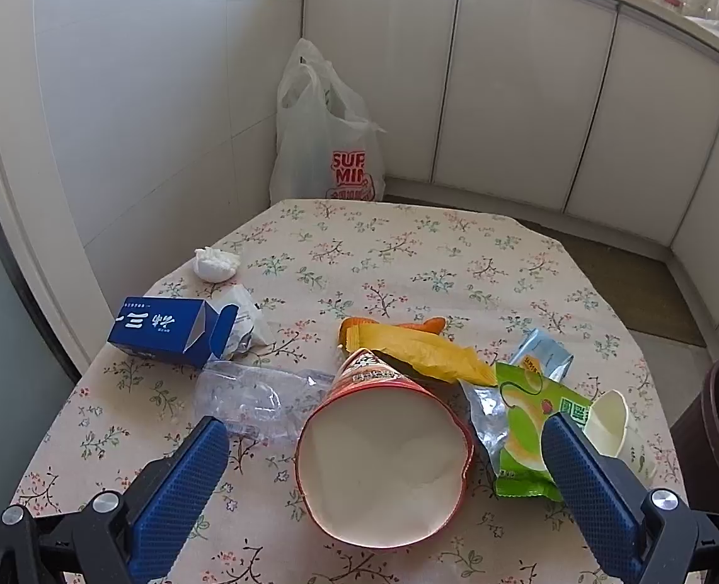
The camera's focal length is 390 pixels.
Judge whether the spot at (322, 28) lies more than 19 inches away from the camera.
Yep.
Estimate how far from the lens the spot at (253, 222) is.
Around 0.571 metres.
